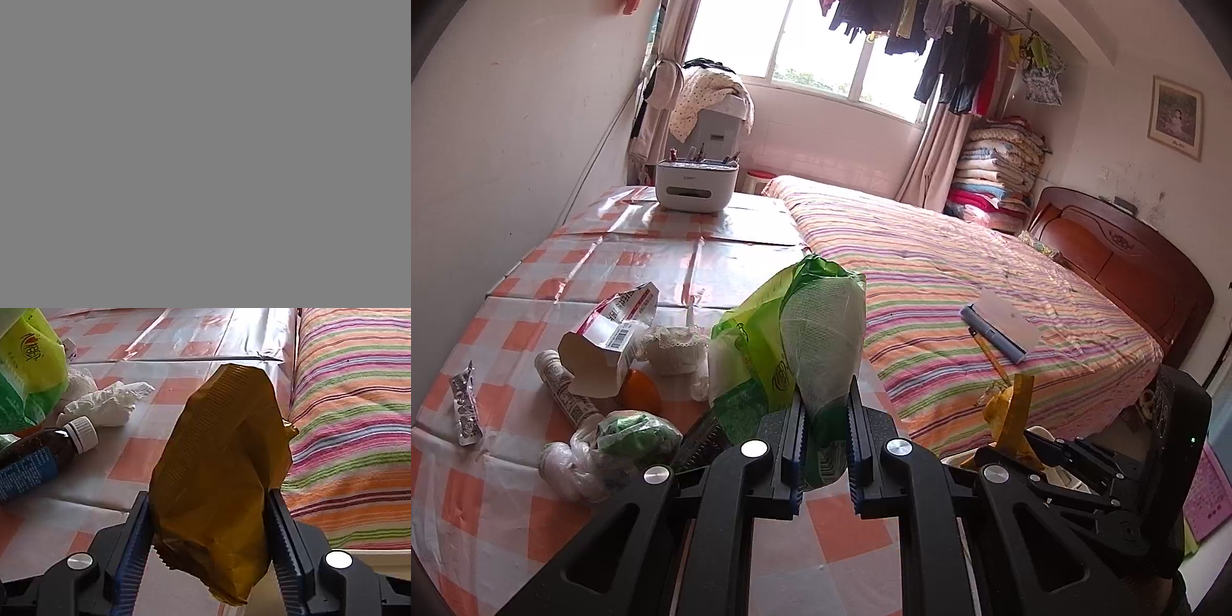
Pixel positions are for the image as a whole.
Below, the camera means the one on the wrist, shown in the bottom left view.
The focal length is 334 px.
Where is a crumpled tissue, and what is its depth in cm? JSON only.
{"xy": [106, 401], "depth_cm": 30.0}
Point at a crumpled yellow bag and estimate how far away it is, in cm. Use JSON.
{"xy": [223, 474], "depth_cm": 10.4}
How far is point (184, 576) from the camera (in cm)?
19.0
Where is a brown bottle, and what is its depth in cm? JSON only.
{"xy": [36, 460], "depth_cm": 24.9}
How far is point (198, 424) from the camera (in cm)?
10.4
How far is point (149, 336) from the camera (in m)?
0.526
